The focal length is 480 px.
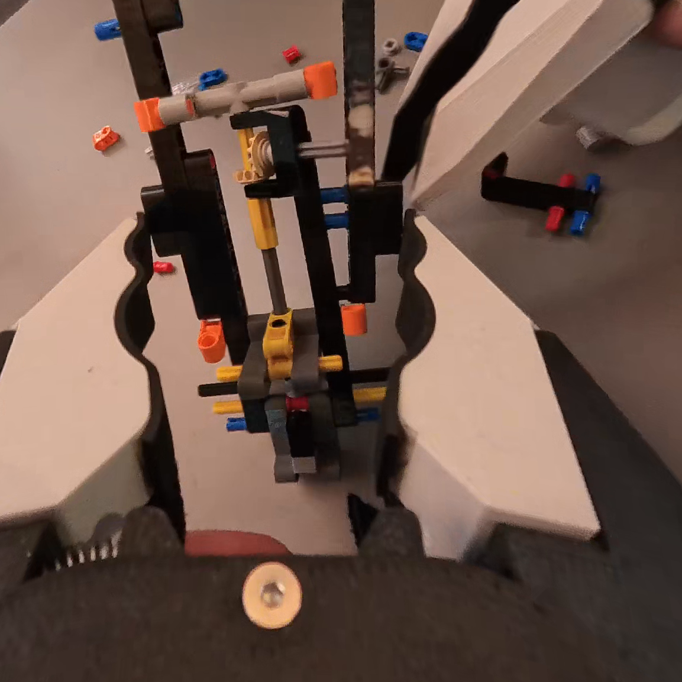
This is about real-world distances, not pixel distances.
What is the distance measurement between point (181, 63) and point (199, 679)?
0.30m

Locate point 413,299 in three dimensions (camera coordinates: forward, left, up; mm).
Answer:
(103, -14, 10)

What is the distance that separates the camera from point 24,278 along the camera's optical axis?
25.1 cm

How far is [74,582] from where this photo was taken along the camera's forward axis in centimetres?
5.1

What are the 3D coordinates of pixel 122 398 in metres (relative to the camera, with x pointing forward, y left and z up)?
(0.074, 0.035, -0.009)

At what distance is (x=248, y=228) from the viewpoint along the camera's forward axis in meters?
0.22

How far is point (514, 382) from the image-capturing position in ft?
0.28

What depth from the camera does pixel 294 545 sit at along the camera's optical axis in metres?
0.19

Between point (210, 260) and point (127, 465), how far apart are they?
8.5 cm

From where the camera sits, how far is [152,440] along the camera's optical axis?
0.232ft

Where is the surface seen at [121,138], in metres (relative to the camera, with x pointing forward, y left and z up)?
(0.258, 0.134, 0.123)

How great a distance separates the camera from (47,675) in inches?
1.80

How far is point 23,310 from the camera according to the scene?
246 mm

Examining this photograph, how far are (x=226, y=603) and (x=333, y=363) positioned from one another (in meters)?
0.09

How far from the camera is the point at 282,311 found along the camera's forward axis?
0.15 m
